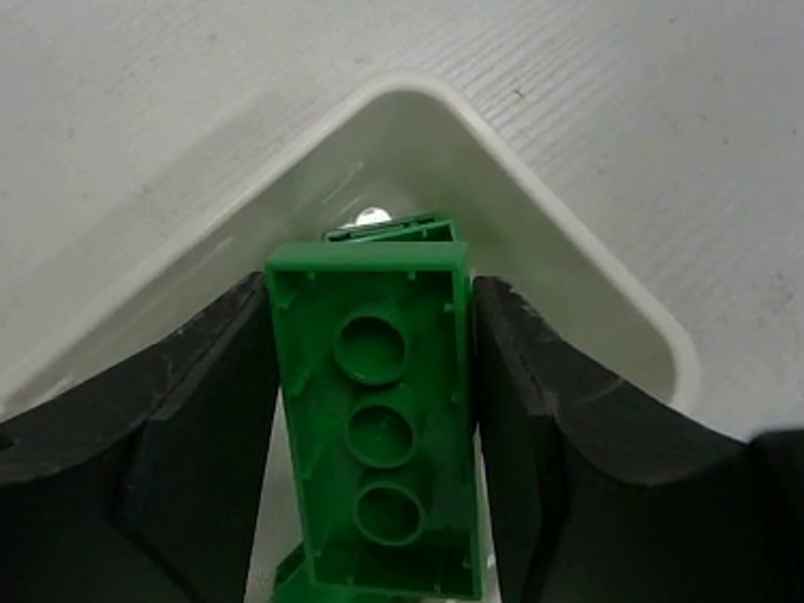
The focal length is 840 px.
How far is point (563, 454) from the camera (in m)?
0.07
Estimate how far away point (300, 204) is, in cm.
19.7
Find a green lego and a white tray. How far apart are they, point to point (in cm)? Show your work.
Green lego: pixel (370, 317), depth ≈ 13.5 cm
White tray: pixel (405, 148), depth ≈ 20.1 cm
Difference in the image plane ≈ 3.2 cm
Depth difference = 20.1 − 13.5 = 6.6 cm
Total distance = √(difference in the image plane² + depth difference²) = √(3.2² + 6.6²) = 7.3 cm
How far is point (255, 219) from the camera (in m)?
0.18
